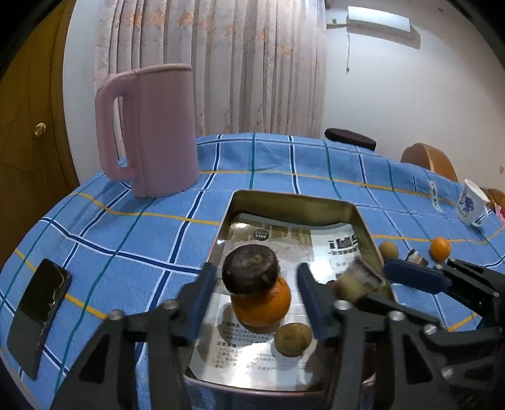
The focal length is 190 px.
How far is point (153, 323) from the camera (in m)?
0.061
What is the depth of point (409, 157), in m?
1.397
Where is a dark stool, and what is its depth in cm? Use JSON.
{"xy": [334, 134], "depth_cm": 181.4}
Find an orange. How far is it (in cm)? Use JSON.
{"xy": [262, 309], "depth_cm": 12.0}
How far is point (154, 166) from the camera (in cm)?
26.5
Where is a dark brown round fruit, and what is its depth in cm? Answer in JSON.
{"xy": [251, 266], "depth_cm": 10.9}
